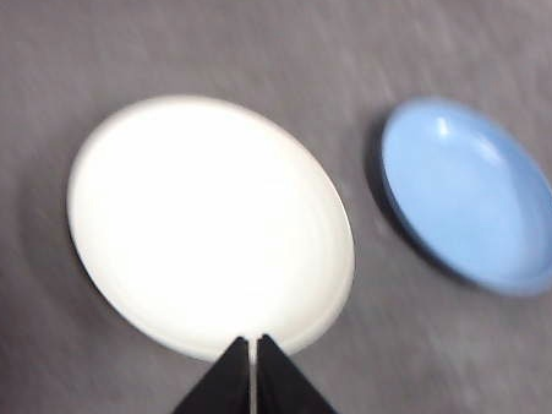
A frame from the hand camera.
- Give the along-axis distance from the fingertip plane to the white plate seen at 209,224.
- about 11 inches
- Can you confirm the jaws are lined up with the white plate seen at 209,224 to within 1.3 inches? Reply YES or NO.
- NO
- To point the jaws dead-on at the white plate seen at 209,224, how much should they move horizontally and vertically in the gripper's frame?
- left: 1 inch, then down: 3 inches
